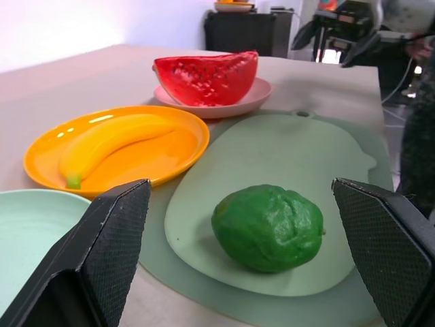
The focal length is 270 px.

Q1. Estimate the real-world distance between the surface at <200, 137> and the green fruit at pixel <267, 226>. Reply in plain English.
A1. Around 18cm, point to point.

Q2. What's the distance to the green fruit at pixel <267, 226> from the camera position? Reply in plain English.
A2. The green fruit at pixel <267, 226> sits about 16cm away.

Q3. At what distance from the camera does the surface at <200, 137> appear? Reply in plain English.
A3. 31cm.

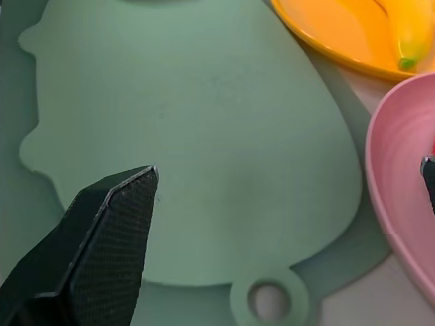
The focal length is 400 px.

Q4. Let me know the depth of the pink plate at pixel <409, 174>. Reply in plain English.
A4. 21cm or so.

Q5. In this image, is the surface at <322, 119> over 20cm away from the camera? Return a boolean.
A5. true

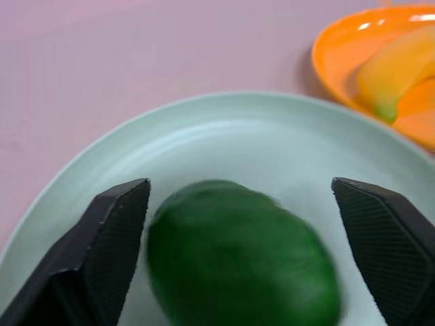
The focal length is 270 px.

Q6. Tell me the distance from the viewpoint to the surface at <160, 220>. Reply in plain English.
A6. Close to 9cm.

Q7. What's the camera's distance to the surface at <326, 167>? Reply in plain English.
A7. The camera is 15cm from the surface at <326, 167>.

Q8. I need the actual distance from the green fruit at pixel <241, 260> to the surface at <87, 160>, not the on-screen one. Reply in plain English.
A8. Roughly 12cm.

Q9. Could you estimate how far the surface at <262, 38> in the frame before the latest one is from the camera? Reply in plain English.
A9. 28cm, roughly.

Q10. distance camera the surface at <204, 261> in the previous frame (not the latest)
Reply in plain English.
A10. Approximately 18cm.

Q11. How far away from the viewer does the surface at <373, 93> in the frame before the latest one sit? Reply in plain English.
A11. Close to 26cm.

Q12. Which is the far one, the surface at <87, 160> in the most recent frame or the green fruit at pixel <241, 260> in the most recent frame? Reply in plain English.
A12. The surface at <87, 160> in the most recent frame is farther.

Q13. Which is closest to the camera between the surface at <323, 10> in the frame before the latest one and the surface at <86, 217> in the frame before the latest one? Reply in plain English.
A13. The closer one is the surface at <86, 217> in the frame before the latest one.

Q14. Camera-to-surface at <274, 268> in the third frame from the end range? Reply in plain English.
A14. That's 16cm.

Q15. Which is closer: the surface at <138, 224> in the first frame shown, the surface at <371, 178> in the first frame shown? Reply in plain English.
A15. Going with the surface at <138, 224> in the first frame shown.

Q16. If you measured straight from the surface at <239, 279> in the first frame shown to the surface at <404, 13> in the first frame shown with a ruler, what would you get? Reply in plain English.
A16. Somewhere around 41cm.

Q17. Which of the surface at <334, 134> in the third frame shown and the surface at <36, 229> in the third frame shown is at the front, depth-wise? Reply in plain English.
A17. The surface at <36, 229> in the third frame shown is closer to the camera.

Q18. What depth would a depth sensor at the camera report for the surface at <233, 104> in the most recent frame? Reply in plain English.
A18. 18cm, roughly.

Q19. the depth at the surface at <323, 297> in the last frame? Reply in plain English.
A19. It's about 8cm away.

